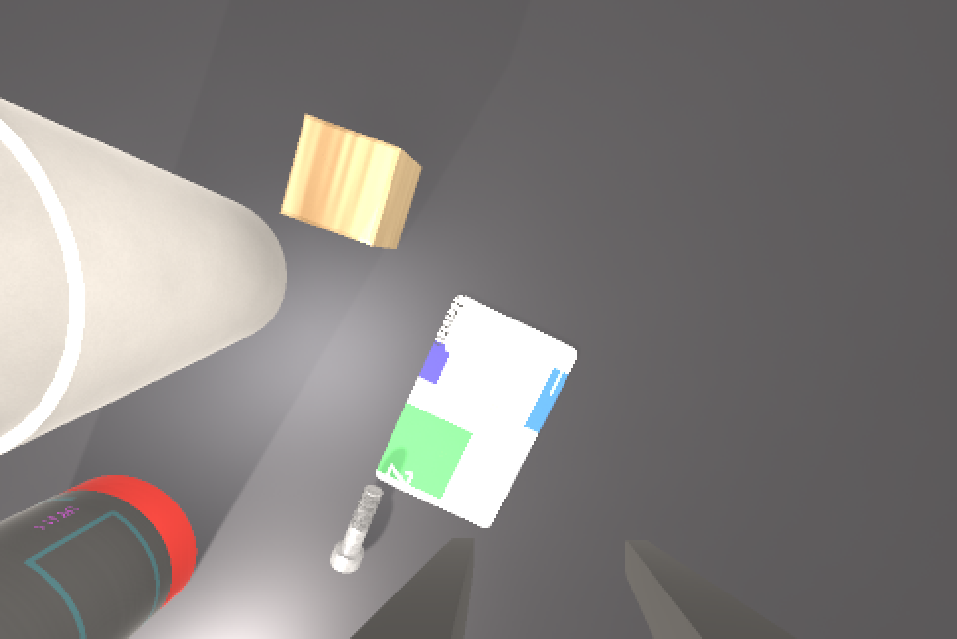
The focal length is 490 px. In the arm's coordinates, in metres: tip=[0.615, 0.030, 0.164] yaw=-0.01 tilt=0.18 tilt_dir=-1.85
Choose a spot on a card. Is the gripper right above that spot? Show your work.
Card: pixel (475, 410)
Going straight down, the gripper lands at: (541, 427)
Error right in the image ≈ -0.028 m
Error up in the image ≈ 0.007 m
Image right, in the arm's axes = (cos(yaw), sin(yaw)) = (cos(-0.01), sin(-0.01)) = (1.000, -0.010)
Image up, in the arm's axes = (-sin(yaw), cos(yaw)) = (0.010, 1.000)
Move = error right × image right + error up × image up = -0.028 × (1.000, -0.010) + 0.007 × (0.010, 1.000) = (-0.028, 0.007) m
Goal = tip + move = (0.615, 0.030) + (-0.028, 0.007) = (0.587, 0.037) m
Distance to move = √((-0.028)² + 0.007²) = 0.029 m
Lined up (within 0.02 m)? 0.029 ≥ 0.02, so no
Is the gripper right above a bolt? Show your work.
Bolt: pixel (352, 547)
Going straight down, the gripper lands at: (541, 427)
Error right in the image ≈ -0.077 m
Error up in the image ≈ -0.051 m
Image right, in the arm's axes = (cos(yaw), sin(yaw)) = (cos(-0.01), sin(-0.01)) = (1.000, -0.010)
Image up, in the arm's axes = (-sin(yaw), cos(yaw)) = (0.010, 1.000)
Move = error right × image right + error up × image up = -0.077 × (1.000, -0.010) + (-0.051) × (0.010, 1.000) = (-0.078, -0.050) m
Goal = tip + move = (0.615, 0.030) + (-0.078, -0.050) = (0.537, -0.020) m
Distance to move = √((-0.078)² + (-0.050)²) = 0.093 m
Lined up (within 0.02 m)? 0.093 ≥ 0.02, so no
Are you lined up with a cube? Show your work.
Cube: pixel (350, 184)
Going straight down, the gripper lands at: (541, 427)
Error right in the image ≈ -0.065 m
Error up in the image ≈ 0.089 m
Image right, in the arm's axes = (cos(yaw), sin(yaw)) = (cos(-0.01), sin(-0.01)) = (1.000, -0.010)
Image up, in the arm's axes = (-sin(yaw), cos(yaw)) = (0.010, 1.000)
Move = error right × image right + error up × image up = -0.065 × (1.000, -0.010) + 0.089 × (0.010, 1.000) = (-0.064, 0.090) m
Goal = tip + move = (0.615, 0.030) + (-0.064, 0.090) = (0.551, 0.120) m
Distance to move = √((-0.064)² + 0.090²) = 0.110 m
Lined up (within 0.02 m)? 0.110 ≥ 0.02, so no
